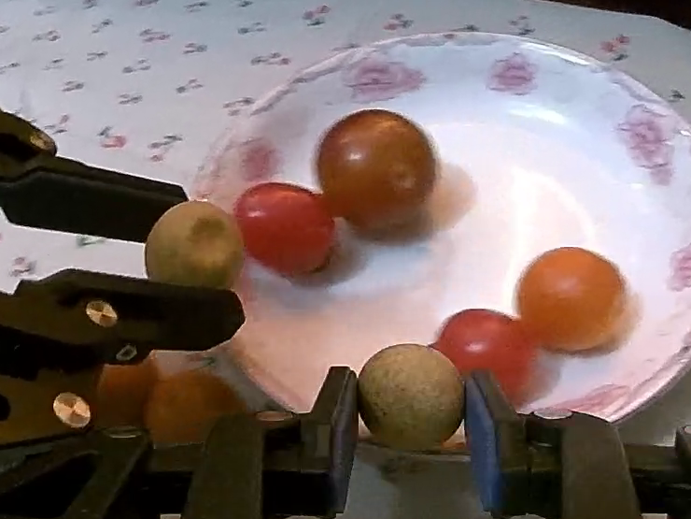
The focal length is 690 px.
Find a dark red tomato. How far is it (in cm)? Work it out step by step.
Pixel: (283, 223)
Opposite edges: (234, 211), (334, 244)
Apparent size = sqrt((334 - 234)^2 + (244 - 211)^2) = 105 px
Actual size ≈ 3.5 cm
Depth = focal length * actual size / apparent size = 690 * 3.5 / 105 = 23.0 cm
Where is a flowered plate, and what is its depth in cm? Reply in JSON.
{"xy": [553, 147], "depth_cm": 26.9}
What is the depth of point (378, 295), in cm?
23.1
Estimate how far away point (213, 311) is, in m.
0.151
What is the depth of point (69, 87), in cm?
32.6
